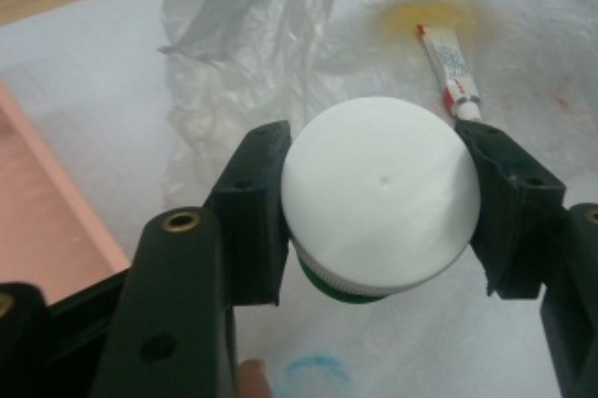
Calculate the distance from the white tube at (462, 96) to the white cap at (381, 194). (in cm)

About 23.0 cm.

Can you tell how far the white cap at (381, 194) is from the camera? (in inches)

About 2.9 in.

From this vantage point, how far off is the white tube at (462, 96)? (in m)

About 0.282 m.

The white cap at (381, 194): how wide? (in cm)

About 3.6 cm.

